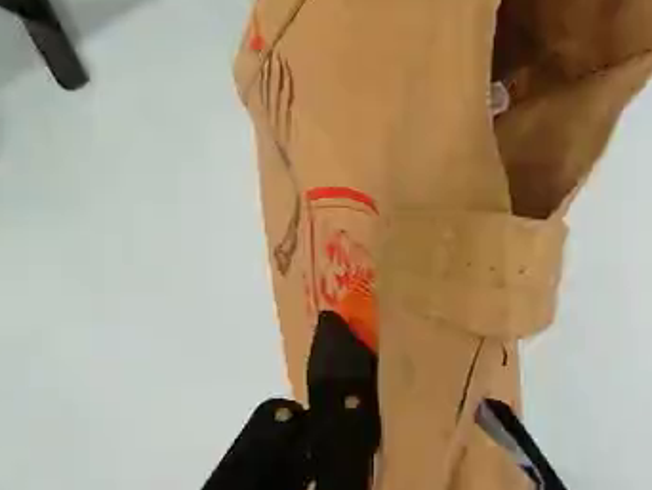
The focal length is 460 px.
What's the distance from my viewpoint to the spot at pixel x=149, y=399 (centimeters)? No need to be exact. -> 128 cm
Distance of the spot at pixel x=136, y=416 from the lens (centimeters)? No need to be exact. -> 129 cm
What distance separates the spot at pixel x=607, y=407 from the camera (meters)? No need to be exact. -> 1.11 m
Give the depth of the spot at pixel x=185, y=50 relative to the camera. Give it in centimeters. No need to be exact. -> 117 cm
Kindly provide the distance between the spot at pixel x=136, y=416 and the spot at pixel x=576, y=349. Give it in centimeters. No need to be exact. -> 116 cm
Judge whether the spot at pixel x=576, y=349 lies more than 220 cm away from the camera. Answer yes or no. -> no
